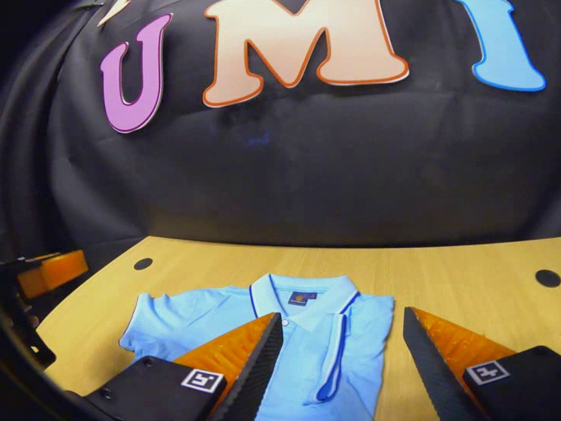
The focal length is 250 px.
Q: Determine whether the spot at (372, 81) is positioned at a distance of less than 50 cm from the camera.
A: Yes.
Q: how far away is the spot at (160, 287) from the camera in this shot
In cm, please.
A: The depth is 45.2 cm.
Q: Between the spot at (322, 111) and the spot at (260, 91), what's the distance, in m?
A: 0.117 m
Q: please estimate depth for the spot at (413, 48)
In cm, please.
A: Maybe 27.3 cm.
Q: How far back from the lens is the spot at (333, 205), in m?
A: Approximately 0.442 m.
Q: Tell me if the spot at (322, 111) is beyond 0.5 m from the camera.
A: No.
